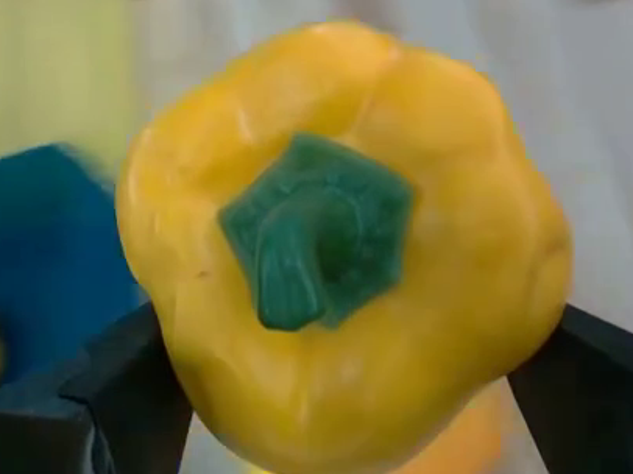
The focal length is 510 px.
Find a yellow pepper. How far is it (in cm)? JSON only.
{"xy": [345, 314], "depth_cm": 6.8}
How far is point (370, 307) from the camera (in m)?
0.069
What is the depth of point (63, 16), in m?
0.367
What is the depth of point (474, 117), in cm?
7.4
